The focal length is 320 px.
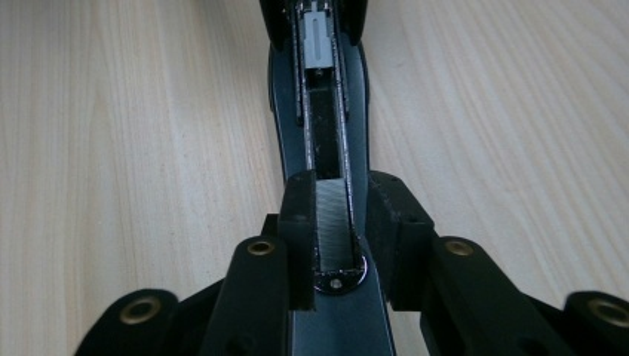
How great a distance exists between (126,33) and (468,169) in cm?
21.5

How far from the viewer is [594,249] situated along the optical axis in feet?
0.51

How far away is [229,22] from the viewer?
0.647 ft

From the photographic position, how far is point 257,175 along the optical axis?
0.557 ft

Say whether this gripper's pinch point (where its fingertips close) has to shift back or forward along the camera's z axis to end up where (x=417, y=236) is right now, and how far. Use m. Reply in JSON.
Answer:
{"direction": "back", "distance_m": 0.040}

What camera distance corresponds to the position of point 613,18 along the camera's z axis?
7.43 inches

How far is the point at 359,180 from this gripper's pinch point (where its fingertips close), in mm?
39

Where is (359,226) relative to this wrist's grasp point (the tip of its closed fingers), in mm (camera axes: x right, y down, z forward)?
(11, 15, 28)

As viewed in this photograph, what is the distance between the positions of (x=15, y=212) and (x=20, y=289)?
0.04 metres

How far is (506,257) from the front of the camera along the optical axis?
0.15 m

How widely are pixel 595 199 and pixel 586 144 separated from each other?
30mm

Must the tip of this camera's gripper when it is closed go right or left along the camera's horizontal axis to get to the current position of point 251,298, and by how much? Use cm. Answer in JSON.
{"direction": "left", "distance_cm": 2.0}

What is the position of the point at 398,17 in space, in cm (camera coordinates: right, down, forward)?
(5.1, -9.7, 19.4)

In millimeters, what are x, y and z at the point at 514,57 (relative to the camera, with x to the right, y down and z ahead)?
(115, -69, 184)

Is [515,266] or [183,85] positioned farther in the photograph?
[183,85]

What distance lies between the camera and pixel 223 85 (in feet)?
0.61

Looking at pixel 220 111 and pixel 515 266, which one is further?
pixel 220 111

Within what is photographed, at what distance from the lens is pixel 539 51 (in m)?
0.18

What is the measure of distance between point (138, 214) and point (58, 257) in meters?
0.04

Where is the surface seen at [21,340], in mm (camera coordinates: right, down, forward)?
(-137, 77, 151)

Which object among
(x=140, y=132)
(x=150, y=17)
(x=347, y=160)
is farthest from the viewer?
(x=150, y=17)

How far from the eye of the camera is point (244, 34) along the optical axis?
19.5 centimetres

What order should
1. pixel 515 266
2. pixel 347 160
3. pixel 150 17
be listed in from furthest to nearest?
1. pixel 150 17
2. pixel 515 266
3. pixel 347 160

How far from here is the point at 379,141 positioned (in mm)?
173

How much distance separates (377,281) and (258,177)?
78 millimetres

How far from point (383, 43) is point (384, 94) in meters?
0.03

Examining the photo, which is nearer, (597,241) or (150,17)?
(597,241)
